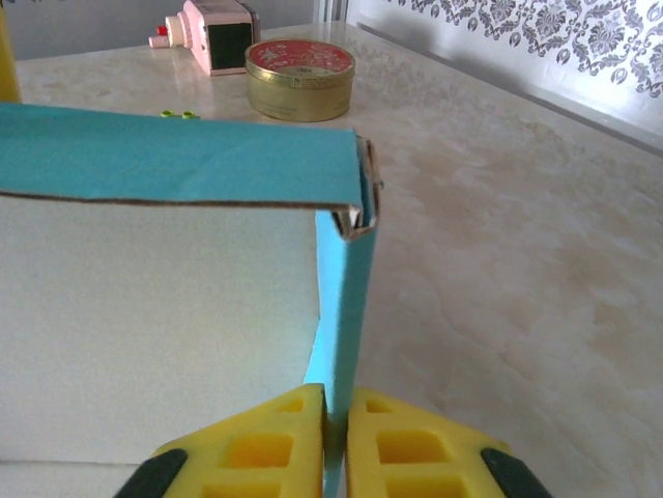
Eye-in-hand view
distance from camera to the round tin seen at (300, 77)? 32.8 cm.
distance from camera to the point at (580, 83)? 42.5 cm.
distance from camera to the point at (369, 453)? 6.3 cm.
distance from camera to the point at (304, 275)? 8.5 cm.
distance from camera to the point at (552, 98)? 45.1 cm.
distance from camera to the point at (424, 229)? 26.0 cm.
